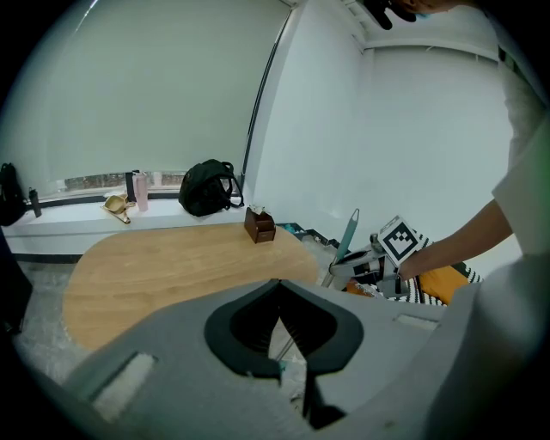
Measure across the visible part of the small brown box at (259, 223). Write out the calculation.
Real size ≈ 13.9 cm
Edge pixels: (259, 213), (259, 242)
Size in the image = 242 − 213 = 29 px
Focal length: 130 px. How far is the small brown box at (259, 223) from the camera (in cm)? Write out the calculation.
Depth = focal length × real size ÷ size in the image = 130 × 13.9 ÷ 29 = 62.3 cm
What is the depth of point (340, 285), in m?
1.06
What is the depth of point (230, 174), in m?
0.83
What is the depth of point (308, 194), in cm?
131.0
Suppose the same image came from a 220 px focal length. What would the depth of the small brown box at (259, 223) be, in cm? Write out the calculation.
Depth = focal length × real size ÷ size in the image = 220 × 13.9 ÷ 29 = 105.4 cm
